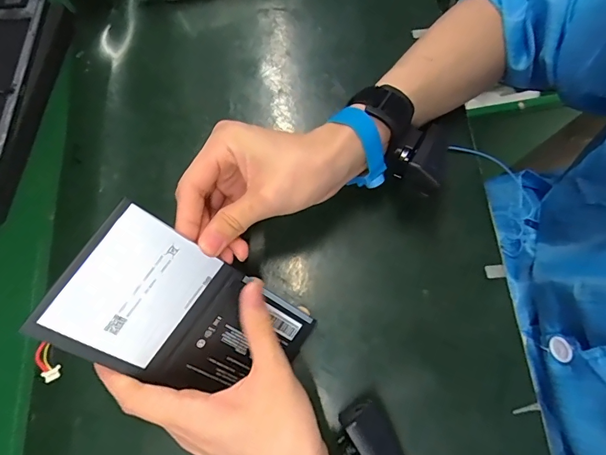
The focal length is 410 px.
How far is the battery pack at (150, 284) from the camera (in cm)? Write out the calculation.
Opposite edges: (96, 232), (293, 359)
True size ≈ 15.6 cm
Size in pixels = √((293 − 96)² + (359 − 232)²) = 234 px
Depth = focal length × true size / size in pixels = 410 × 15.6 / 234 = 27.3 cm
